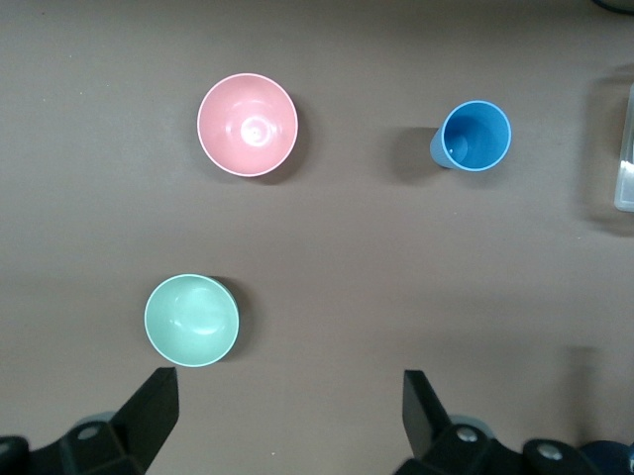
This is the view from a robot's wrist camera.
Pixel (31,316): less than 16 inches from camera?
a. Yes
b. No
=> b
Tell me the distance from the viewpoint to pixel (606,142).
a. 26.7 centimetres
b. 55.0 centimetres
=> b
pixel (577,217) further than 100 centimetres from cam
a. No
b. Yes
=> a
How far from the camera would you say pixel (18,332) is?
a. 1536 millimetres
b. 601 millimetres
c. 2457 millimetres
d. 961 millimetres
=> b
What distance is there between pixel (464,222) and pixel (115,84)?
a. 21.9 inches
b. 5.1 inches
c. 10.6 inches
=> a
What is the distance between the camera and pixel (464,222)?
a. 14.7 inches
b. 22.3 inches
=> b
